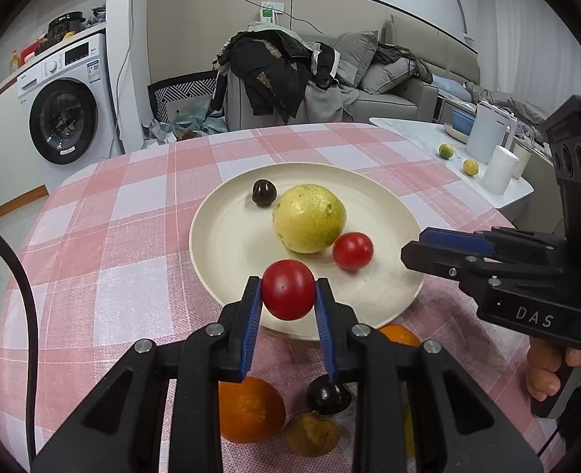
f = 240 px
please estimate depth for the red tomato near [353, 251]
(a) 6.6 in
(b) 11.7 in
a
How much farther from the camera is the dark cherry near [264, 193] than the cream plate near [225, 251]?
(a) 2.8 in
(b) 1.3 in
b
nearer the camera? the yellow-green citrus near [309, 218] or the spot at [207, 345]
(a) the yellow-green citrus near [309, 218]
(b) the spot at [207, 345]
b
